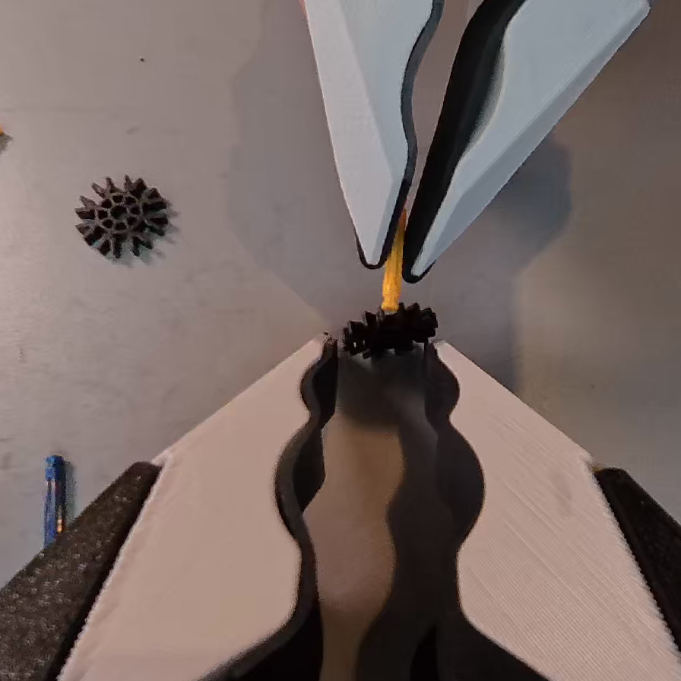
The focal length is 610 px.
**Question:** Does the spot at <453, 679> sit beyond the 30 mm mark from the camera? Answer yes or no.
**Answer:** Yes.

**Question:** Does the short yellow rod at <395, 270> sit beyond the 70 mm mark from the camera? Answer yes or no.
**Answer:** Yes.

**Question:** Does the spot at <199, 191> sit beyond the 100 mm mark from the camera? Answer yes or no.
**Answer:** Yes.

